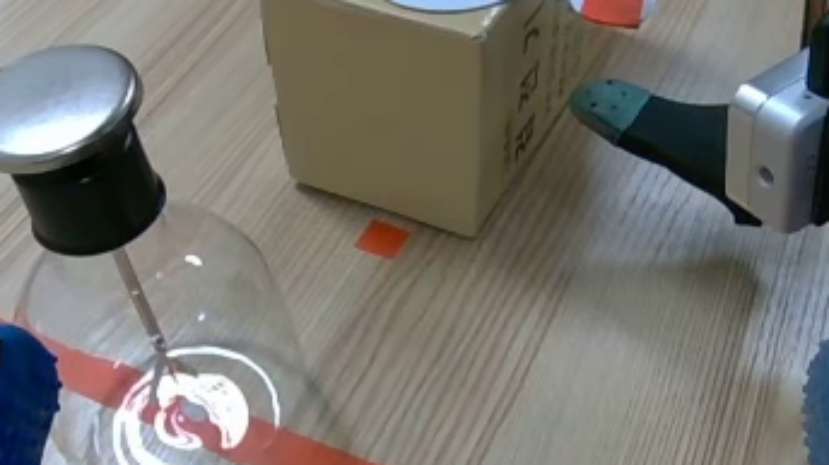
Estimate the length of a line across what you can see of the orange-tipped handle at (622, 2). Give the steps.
Real span ≈ 2.4 cm
Edges: (586, 2), (654, 2)
Span in pixels = 654 - 586 = 68 px
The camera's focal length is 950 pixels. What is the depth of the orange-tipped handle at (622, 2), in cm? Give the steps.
Depth = focal length · real span / span in pixels = 950 · 2.4 / 68 = 33.5 cm
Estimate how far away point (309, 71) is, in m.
0.395
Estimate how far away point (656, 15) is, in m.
0.508
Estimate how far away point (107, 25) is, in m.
0.559
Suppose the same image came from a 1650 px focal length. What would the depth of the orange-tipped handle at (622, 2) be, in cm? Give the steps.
Depth = focal length · real span / span in pixels = 1650 · 2.4 / 68 = 58.2 cm
